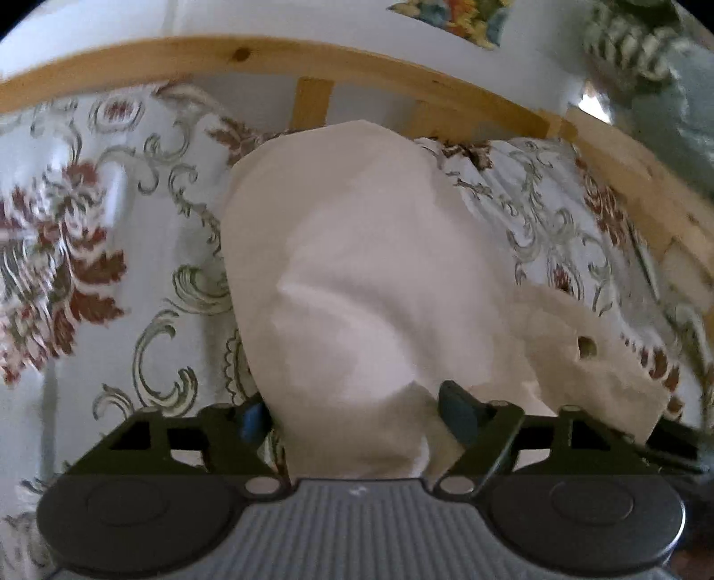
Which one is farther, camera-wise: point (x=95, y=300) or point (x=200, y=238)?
Comparing point (x=95, y=300) with point (x=200, y=238), the object at greater depth is point (x=200, y=238).

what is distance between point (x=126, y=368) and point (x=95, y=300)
Between point (x=126, y=368) and point (x=95, y=300), the distance is 5.7 cm.

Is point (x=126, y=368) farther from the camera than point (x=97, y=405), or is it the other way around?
Of point (x=126, y=368) and point (x=97, y=405), the one farther from the camera is point (x=126, y=368).

